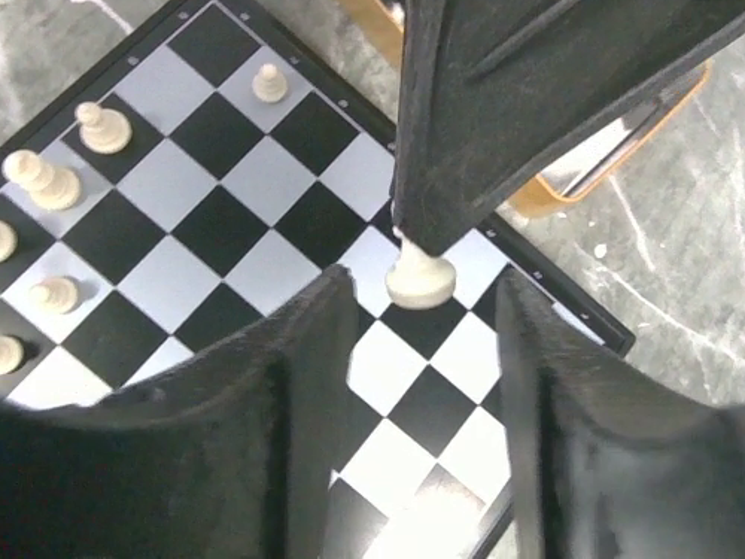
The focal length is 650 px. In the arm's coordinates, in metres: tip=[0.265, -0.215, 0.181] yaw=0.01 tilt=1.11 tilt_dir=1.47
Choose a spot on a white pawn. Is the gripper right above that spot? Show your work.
White pawn: pixel (46, 179)
Where the gripper would land: (425, 280)
Gap right in the image ≈ -0.131 m
Gap up in the image ≈ 0.046 m
Image right, in the arm's axes = (cos(yaw), sin(yaw)) = (cos(0.01), sin(0.01)) = (1.000, 0.010)
Image up, in the arm's axes = (-sin(yaw), cos(yaw)) = (-0.010, 1.000)
Move = gap right × image right + gap up × image up = -0.131 × (1.000, 0.010) + 0.046 × (-0.010, 1.000) = (-0.131, 0.045) m
Target = tip + move = (0.265, -0.215) + (-0.131, 0.045) = (0.134, -0.170) m
Length of the move = √((-0.131)² + 0.045²) = 0.139 m
Lined up (within 0.02 m)? 0.139 ≥ 0.02, so no
